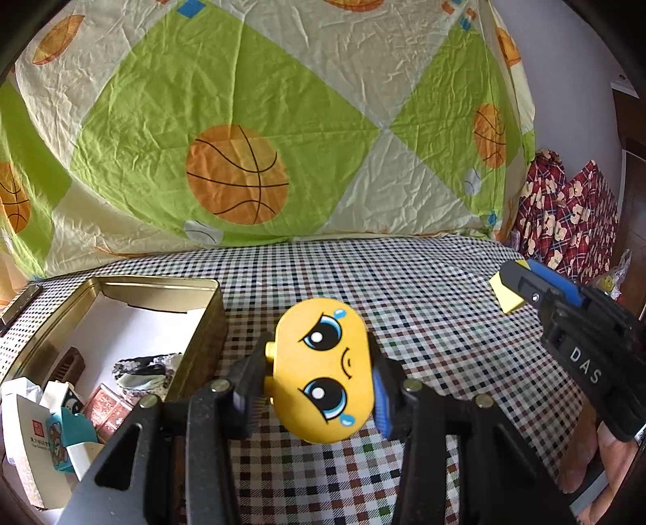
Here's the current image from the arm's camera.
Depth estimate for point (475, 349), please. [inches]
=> Estimated at 8.3 inches.
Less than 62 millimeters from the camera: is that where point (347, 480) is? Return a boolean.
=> false
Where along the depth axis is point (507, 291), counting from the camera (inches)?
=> Approximately 5.1 inches.
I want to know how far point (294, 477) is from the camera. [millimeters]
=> Roughly 115 millimeters from the viewpoint.
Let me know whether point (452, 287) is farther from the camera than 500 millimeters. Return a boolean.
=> false
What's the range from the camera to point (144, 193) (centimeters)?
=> It's 29.7 centimeters away.
